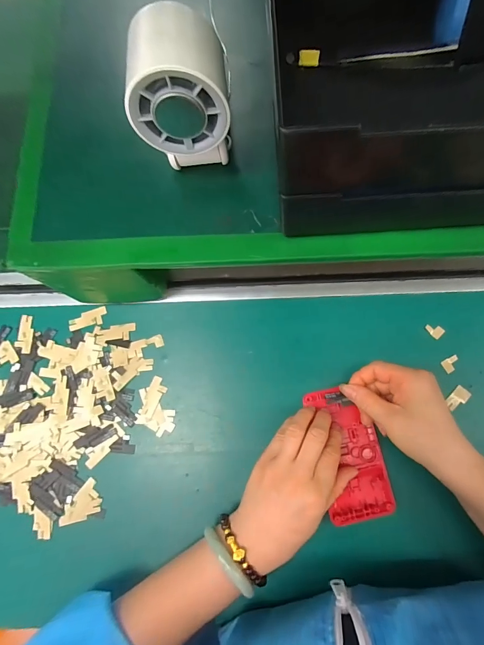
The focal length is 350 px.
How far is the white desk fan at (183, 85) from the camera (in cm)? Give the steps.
Opposite edges: (175, 1), (175, 170)
Actual size: about 11.5 cm
Apparent size = 170 - 1 = 169 px
Distance from the camera = focal length * actual size / apparent size = 350 * 11.5 / 169 = 23.8 cm
